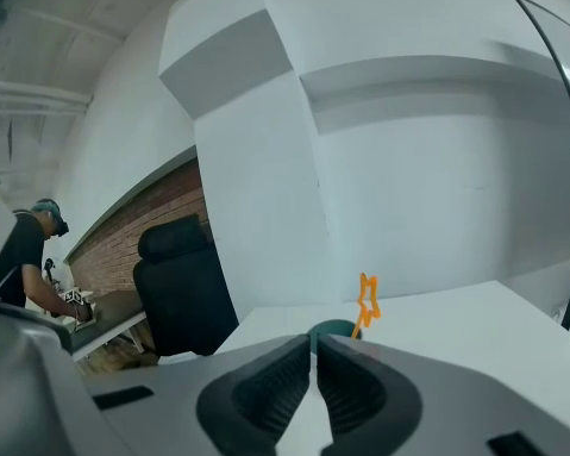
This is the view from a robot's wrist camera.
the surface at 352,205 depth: 61.9 centimeters.
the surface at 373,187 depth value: 58.5 centimeters.
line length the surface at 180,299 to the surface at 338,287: 66.1 centimeters.
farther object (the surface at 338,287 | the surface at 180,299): The surface at 180,299.
